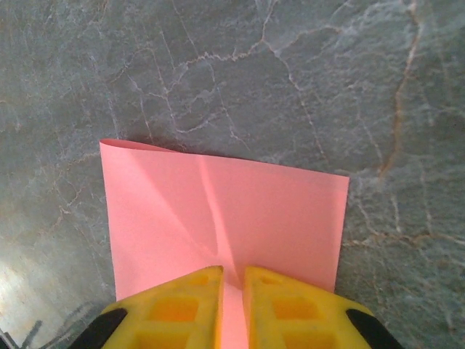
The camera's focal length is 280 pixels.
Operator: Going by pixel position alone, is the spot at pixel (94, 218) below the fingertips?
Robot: No.
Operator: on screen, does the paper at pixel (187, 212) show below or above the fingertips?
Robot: The paper at pixel (187, 212) appears above the fingertips in the 2D image.
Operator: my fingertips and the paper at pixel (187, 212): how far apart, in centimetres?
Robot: The gap from the gripper tips to the paper is around 2.8 centimetres.
